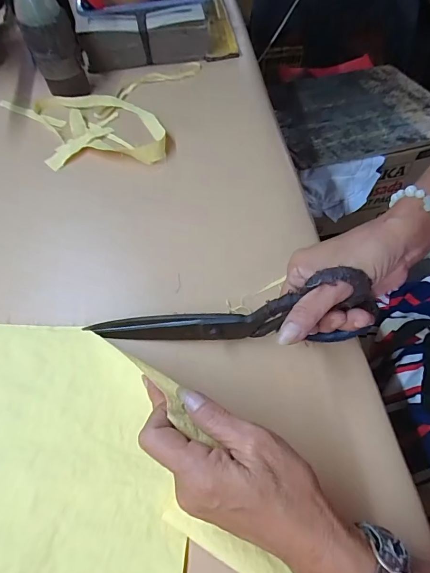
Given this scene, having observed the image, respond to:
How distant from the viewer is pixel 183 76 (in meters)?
0.488

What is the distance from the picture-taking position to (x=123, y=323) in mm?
310

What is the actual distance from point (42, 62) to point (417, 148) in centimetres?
60.3

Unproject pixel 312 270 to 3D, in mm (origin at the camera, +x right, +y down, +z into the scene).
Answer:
(73, -12, 266)

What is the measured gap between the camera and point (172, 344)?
31.0cm

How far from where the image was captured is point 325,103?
0.709m

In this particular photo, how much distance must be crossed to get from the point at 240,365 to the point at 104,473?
0.406 ft

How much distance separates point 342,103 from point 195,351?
641 mm

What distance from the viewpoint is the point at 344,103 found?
71.1cm

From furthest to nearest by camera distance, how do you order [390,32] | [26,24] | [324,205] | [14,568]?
[390,32] → [324,205] → [26,24] → [14,568]

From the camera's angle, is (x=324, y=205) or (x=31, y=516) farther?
(x=324, y=205)

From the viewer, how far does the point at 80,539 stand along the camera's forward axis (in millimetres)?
249

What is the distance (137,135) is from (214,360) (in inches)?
11.45

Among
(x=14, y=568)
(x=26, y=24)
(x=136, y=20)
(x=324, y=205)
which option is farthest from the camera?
(x=324, y=205)

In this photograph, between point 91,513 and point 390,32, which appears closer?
point 91,513

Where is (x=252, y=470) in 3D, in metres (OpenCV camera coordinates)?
(0.020, 0.095, 0.191)

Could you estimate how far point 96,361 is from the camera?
0.305 meters

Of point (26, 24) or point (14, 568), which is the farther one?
point (26, 24)

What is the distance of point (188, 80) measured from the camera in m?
0.484

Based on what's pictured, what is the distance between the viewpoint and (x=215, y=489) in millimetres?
191

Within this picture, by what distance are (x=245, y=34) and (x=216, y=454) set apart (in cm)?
58.9

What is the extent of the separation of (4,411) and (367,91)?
2.727 ft

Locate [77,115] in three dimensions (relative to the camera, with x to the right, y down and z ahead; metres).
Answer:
(-0.162, -0.205, 0.446)
